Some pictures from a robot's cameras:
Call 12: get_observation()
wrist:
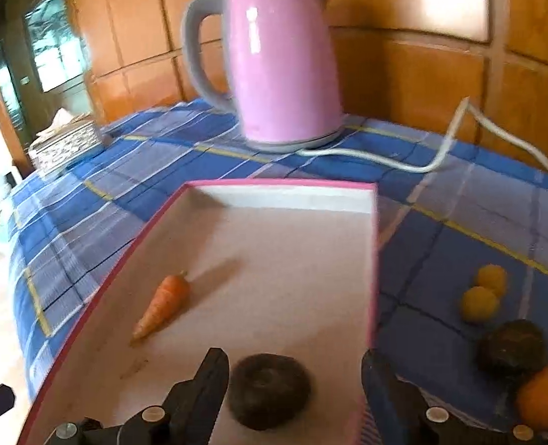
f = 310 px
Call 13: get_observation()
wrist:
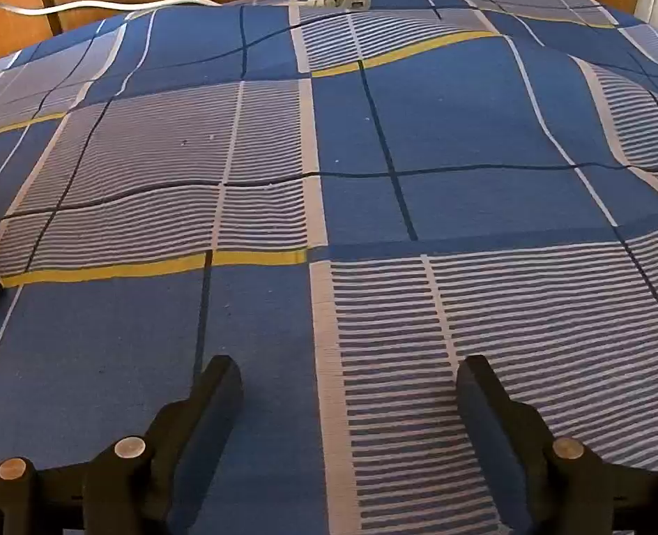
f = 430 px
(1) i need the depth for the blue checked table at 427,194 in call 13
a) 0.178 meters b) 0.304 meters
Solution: a
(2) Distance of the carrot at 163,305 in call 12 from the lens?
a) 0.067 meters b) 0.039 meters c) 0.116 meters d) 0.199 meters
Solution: d
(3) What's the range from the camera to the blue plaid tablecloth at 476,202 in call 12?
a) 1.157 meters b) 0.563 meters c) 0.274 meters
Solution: c
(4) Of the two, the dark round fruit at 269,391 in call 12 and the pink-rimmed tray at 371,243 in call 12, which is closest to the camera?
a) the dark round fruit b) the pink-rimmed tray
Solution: a
